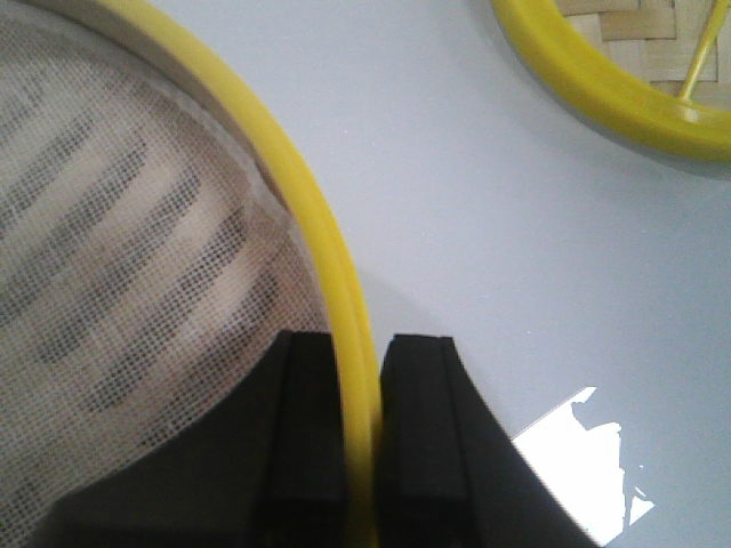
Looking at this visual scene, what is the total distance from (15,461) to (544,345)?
180 mm

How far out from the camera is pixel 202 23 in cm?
24.8

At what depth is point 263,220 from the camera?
154mm

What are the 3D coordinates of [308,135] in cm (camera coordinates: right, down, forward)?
(-2.5, -4.8, 23.9)

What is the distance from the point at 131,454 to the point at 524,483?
106 millimetres

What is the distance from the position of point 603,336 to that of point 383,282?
0.091 metres

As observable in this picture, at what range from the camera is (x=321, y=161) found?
23.7 cm

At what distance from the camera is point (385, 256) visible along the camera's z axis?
0.229 m

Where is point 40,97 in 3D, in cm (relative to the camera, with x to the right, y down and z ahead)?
(-9.2, -4.3, 15.9)

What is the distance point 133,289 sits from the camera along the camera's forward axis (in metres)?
0.151

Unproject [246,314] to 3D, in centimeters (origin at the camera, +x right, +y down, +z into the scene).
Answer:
(-3.2, 1.8, 15.0)

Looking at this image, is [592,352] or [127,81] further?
[592,352]

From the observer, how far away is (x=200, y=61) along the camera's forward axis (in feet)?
0.340

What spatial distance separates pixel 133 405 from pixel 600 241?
0.617 feet

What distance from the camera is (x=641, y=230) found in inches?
9.41

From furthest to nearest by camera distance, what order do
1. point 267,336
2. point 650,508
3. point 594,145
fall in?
point 594,145
point 650,508
point 267,336

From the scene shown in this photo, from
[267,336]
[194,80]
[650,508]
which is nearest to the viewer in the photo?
[194,80]

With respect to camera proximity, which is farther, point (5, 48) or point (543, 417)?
point (543, 417)

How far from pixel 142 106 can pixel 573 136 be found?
17.8cm

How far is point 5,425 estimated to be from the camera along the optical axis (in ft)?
0.475

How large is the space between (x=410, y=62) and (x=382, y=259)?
91 millimetres

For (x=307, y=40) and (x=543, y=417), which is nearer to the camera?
(x=543, y=417)

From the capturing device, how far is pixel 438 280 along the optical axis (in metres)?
0.228
